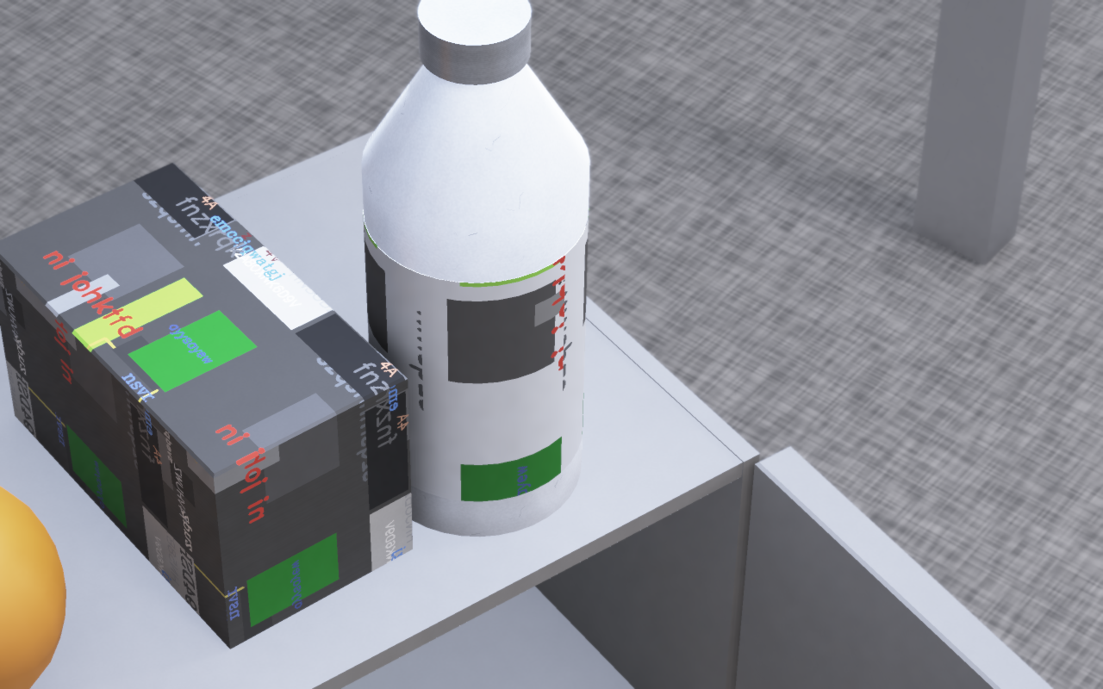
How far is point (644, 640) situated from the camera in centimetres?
97.3

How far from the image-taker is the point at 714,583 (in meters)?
0.913

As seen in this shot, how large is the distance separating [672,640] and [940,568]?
5.026 ft

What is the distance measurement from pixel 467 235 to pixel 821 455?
5.965ft

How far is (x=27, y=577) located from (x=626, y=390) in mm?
216

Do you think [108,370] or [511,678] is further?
[511,678]

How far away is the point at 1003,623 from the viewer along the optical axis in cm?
240.9

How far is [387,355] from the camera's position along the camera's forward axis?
80.9 centimetres

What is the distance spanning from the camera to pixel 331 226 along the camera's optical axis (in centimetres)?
94.6

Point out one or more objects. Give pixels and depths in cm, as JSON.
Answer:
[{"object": "box", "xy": [207, 401], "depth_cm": 78.1}]

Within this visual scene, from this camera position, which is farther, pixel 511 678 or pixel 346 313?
pixel 511 678

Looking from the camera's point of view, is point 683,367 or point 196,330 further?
point 683,367

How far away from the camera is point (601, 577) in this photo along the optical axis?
38.63 inches

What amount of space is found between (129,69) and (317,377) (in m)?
2.229

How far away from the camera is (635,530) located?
851mm

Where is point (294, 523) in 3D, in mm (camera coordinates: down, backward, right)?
(50, -793, -72)

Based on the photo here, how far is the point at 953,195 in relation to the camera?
2720mm

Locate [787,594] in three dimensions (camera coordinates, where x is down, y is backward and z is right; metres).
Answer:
(0.078, -0.882, 0.073)
